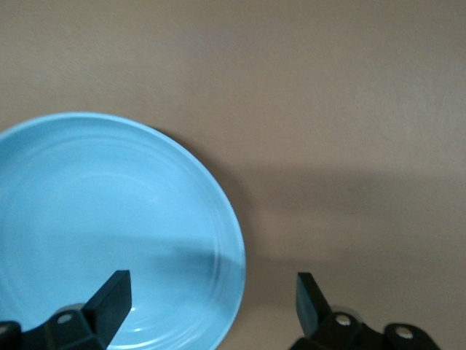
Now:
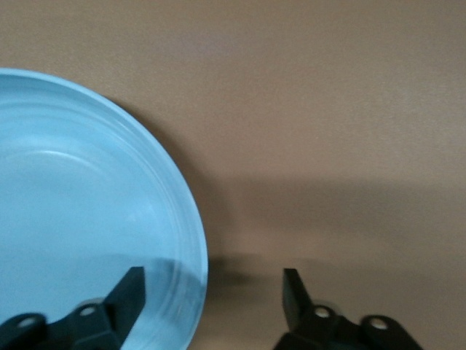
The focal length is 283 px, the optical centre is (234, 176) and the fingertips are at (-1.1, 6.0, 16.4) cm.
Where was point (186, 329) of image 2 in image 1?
[229, 309]
